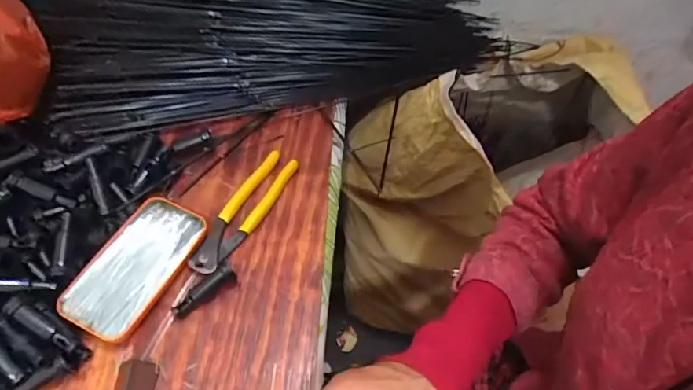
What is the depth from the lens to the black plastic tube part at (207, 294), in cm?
45.2
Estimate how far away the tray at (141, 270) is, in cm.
46.3
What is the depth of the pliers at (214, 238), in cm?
51.1
